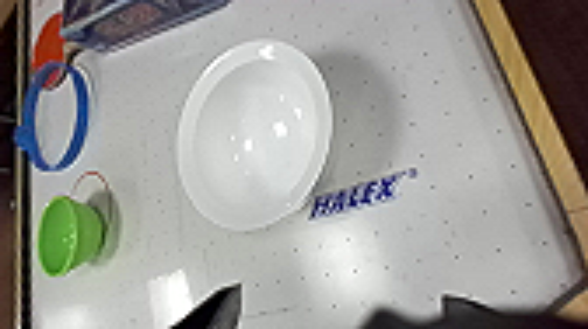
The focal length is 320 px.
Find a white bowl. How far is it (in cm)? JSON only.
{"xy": [257, 131], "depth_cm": 31.3}
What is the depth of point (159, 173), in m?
0.40
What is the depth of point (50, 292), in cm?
50.6
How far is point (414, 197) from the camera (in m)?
0.24
